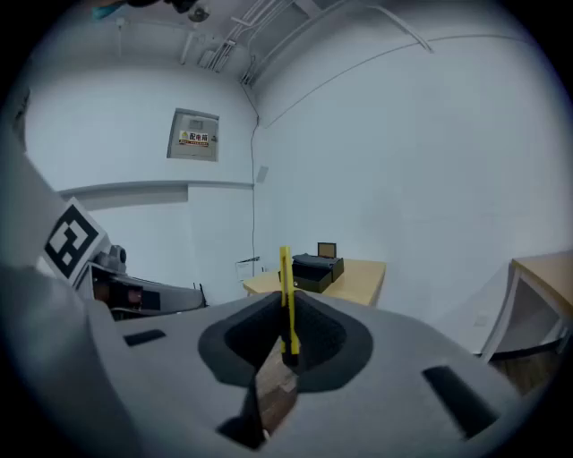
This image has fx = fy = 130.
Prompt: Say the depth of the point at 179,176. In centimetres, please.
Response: In camera coordinates, the point at 179,176 has a depth of 89.8 cm.

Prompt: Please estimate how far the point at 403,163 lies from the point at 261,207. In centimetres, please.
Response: A straight line from the point at 403,163 to the point at 261,207 would be 129.6 cm long.

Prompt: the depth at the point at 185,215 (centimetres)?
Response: By my estimate, the point at 185,215 is 103.7 cm from the camera.

